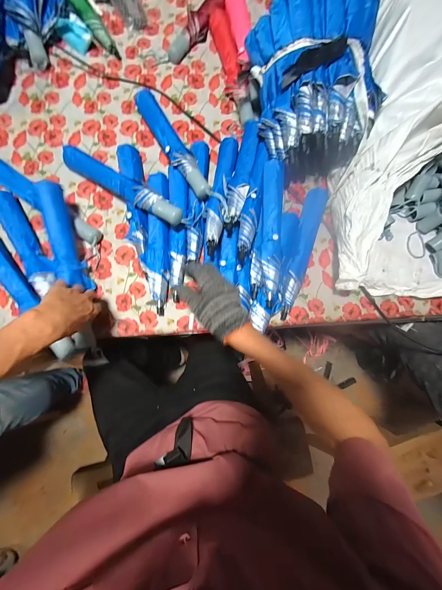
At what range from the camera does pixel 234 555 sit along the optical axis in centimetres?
21.4

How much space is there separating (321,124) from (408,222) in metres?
0.359

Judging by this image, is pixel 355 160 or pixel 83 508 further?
pixel 355 160

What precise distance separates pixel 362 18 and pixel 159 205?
1.918 feet

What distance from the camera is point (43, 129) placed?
2.124 ft

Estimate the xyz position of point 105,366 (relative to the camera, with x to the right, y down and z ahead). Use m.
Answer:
(-0.288, 0.178, 0.605)

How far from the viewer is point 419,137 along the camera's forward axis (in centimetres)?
51.9

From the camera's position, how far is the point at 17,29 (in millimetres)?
641

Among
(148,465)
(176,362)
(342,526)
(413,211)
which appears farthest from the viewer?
(176,362)

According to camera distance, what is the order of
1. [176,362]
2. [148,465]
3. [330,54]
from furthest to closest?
[176,362], [330,54], [148,465]

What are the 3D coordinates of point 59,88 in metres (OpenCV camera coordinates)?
(-0.448, -0.574, 0.676)

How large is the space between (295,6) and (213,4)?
14.22 inches

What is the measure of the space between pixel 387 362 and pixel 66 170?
1.603 m

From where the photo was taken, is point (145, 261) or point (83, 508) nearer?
point (83, 508)

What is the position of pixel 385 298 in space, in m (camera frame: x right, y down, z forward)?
(0.411, 0.009, 0.606)

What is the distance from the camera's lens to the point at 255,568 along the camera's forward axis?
201 mm

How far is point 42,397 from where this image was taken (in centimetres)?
82.2

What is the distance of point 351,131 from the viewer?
535 millimetres

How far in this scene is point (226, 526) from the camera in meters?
0.261

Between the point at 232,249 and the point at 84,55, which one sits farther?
the point at 84,55

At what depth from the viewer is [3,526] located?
1.093 m

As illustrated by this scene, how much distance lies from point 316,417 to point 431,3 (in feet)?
2.817

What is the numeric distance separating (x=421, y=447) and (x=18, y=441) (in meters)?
1.530
